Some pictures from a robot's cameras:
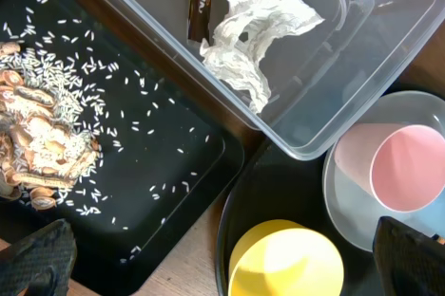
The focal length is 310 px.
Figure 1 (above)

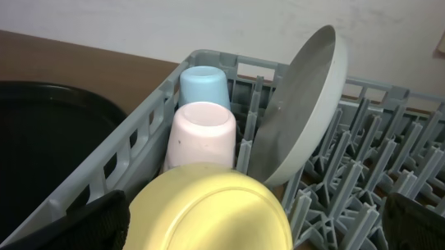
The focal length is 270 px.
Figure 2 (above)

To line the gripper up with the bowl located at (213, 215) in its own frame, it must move 5 cm down.
